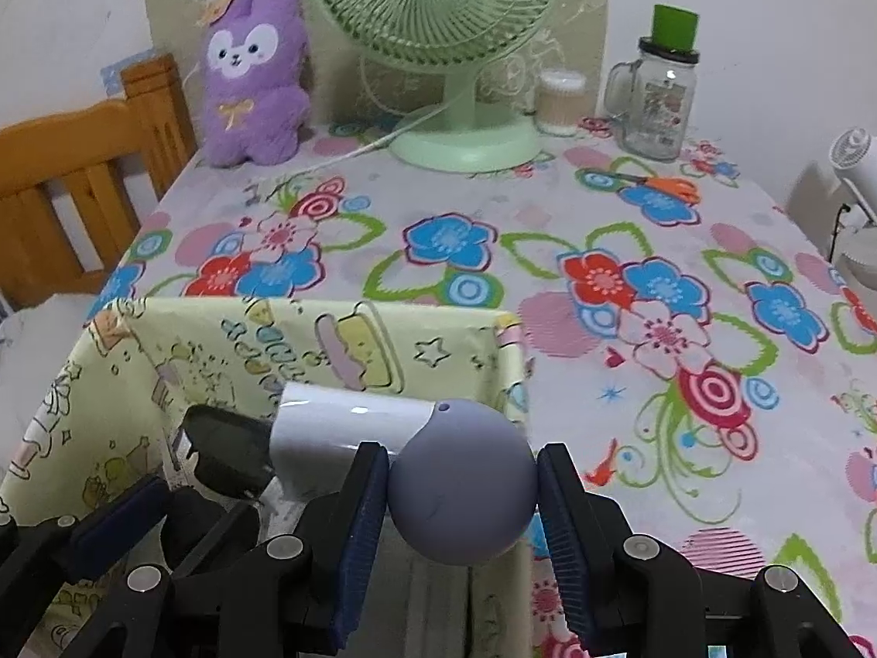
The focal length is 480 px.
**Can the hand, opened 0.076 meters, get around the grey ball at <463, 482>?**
yes

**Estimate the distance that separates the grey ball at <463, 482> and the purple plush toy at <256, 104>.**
0.487 meters

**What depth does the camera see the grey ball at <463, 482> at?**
0.113 meters

